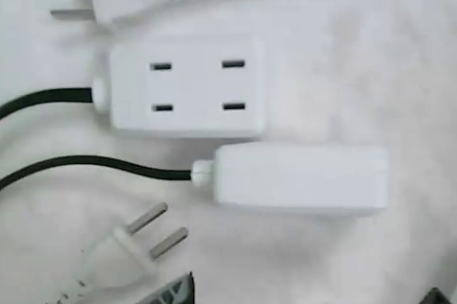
| estimated width of the white outlet socket at (186, 99) (millimeters) | 27 |
| the loose two-prong plug at (119, 258) to the white outlet socket at (186, 99) dist (millimeters) | 53 |
| depth to the white outlet socket at (186, 99) (millimeters) | 123 |
